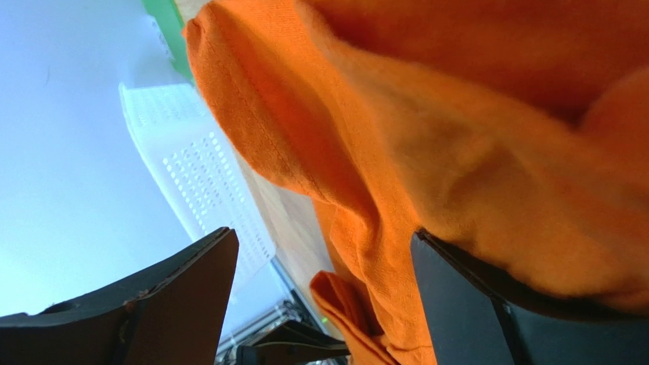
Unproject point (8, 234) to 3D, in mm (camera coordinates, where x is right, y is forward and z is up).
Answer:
(-546, 642, -89)

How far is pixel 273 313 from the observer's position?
3.349 feet

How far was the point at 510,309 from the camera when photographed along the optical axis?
0.227ft

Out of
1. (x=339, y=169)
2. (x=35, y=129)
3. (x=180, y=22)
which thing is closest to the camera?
(x=339, y=169)

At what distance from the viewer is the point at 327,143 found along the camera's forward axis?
0.15 meters

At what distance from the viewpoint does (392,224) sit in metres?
0.15

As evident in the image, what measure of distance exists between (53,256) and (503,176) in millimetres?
833

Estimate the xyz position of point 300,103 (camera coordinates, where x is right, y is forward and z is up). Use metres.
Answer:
(-0.010, 0.154, 0.032)

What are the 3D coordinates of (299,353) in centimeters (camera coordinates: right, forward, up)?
(-2.1, 31.1, -14.3)

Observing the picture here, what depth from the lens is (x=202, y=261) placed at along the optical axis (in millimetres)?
109

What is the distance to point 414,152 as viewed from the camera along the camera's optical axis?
0.10 m

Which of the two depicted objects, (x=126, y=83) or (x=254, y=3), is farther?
(x=126, y=83)

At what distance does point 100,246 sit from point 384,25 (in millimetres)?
798

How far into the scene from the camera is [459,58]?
82 mm

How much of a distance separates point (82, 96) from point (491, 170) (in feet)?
2.29

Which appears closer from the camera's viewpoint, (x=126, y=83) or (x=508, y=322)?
(x=508, y=322)

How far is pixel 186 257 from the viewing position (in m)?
0.10

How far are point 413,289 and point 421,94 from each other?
97 mm

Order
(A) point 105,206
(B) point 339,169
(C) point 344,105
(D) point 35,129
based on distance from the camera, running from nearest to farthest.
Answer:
(C) point 344,105
(B) point 339,169
(D) point 35,129
(A) point 105,206

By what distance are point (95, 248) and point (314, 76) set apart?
2.467 feet

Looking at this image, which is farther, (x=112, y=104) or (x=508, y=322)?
(x=112, y=104)

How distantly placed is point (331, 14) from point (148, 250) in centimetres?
79.2

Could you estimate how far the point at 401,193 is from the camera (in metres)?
0.13
